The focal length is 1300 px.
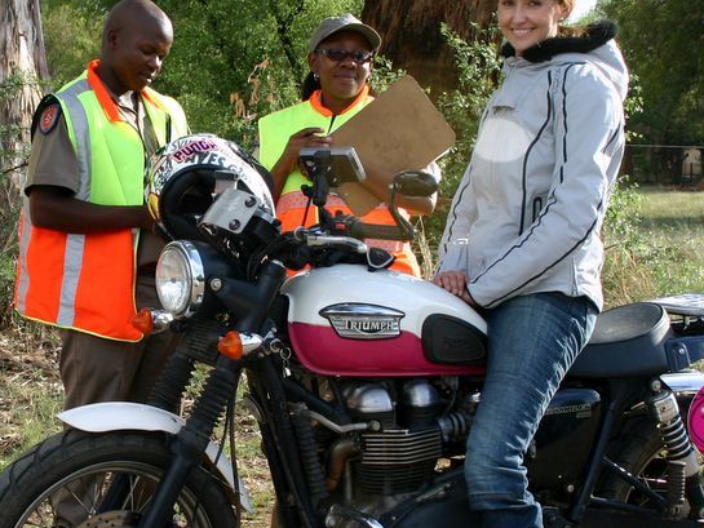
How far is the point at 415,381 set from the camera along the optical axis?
13.1 feet

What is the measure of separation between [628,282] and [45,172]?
21.8 ft

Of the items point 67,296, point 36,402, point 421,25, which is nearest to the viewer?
point 67,296

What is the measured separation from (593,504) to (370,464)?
0.84 metres

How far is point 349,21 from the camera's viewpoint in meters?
5.27

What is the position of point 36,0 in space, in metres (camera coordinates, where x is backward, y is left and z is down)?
(-9.74, 2.38, -1.99)

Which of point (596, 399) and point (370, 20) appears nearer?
point (596, 399)

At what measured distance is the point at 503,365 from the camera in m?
3.93

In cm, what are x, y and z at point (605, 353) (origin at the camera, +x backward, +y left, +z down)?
(-430, -82, 29)

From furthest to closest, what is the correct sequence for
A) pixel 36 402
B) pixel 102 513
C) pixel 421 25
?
pixel 421 25 > pixel 36 402 > pixel 102 513

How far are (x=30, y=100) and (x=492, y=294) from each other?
6041mm

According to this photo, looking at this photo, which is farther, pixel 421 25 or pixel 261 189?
pixel 421 25

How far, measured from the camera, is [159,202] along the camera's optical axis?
393 centimetres

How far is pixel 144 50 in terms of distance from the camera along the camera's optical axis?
15.4 ft

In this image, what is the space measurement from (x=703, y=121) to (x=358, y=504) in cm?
5751

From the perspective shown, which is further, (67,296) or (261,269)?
(67,296)

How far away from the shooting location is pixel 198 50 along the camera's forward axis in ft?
104

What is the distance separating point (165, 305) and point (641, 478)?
177 cm

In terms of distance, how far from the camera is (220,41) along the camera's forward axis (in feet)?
107

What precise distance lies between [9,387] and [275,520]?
11.3ft

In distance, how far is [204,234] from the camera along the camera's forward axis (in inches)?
152

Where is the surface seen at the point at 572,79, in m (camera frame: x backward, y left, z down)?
(-3.98, -0.66, -0.55)

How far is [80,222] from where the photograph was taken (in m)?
4.50
